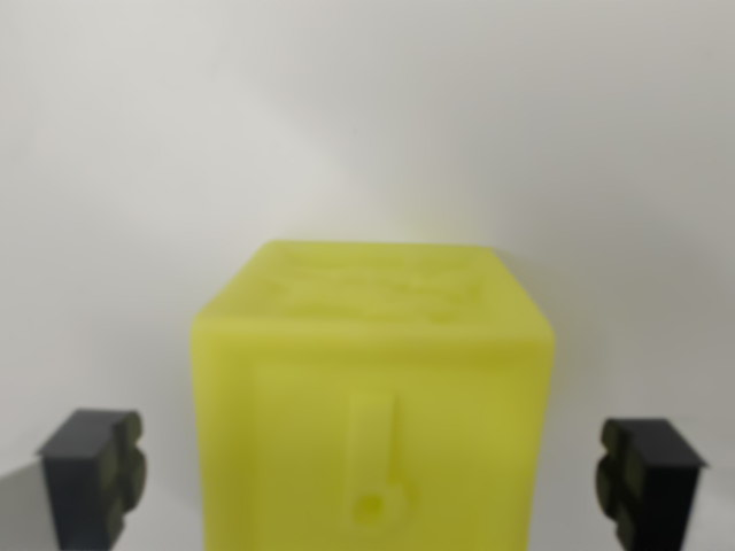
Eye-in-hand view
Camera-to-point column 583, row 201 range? Around 0.135m
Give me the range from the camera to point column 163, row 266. Around 0.141m
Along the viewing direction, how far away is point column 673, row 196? Around 0.135m
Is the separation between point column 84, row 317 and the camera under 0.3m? Yes
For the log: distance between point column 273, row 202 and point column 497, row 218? Around 0.053m
